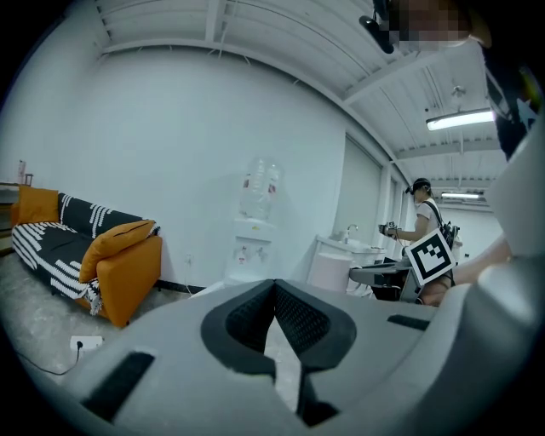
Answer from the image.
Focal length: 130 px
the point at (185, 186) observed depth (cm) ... 96.9
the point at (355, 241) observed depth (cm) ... 172.6
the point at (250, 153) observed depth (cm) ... 113.7
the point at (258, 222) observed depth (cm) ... 83.8
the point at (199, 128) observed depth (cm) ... 95.1
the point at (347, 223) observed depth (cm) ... 181.3
